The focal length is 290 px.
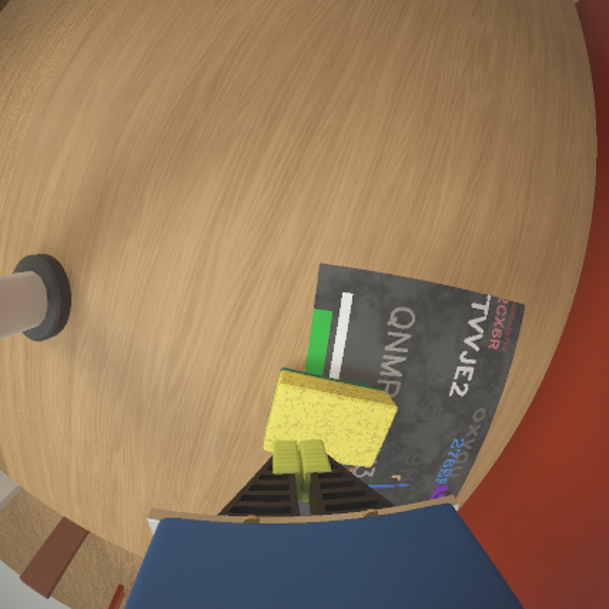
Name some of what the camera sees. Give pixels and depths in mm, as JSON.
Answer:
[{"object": "sponge", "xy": [330, 415], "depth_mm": 213}]

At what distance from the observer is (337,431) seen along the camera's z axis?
215mm

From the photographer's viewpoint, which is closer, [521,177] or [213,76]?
[213,76]

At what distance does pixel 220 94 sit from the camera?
0.21 metres

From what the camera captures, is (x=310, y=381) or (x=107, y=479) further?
(x=107, y=479)

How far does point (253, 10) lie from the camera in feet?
0.63

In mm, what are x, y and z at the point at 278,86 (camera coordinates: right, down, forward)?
(-19, -193, 209)

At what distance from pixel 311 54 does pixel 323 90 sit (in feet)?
0.15

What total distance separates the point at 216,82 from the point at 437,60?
8.63 inches

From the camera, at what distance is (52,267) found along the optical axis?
0.20 meters

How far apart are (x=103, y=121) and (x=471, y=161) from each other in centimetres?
35.2

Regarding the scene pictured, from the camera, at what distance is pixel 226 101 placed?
0.21 meters

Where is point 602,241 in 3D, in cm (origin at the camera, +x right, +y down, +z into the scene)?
(65.2, -16.2, 39.6)

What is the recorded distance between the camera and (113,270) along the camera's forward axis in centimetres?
22.3

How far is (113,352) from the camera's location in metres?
0.23

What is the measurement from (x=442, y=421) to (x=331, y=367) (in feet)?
0.45

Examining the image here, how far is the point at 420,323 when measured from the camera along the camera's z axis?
9.63 inches
